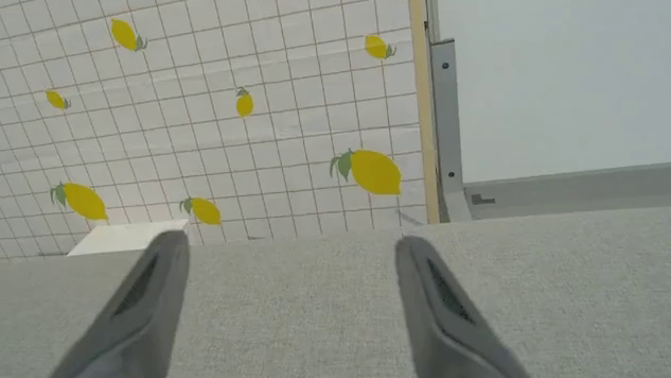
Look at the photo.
Guess how far the spot at pixel (91, 167) is from the lens. No need to be exact. Spell it out.
Answer:
thirty-six inches
Tell me which of the spot at pixel (16, 99) and the spot at pixel (580, 286) sits nearer to the lens.
Answer:
the spot at pixel (580, 286)
In this picture, how far from the camera is the spot at pixel (659, 11)? No need to be exact. Spell it out.
Answer:
thirty-four inches
I'd like the distance from the camera to the spot at pixel (27, 227). No need to be exact. Spell it out.
Answer:
thirty-nine inches
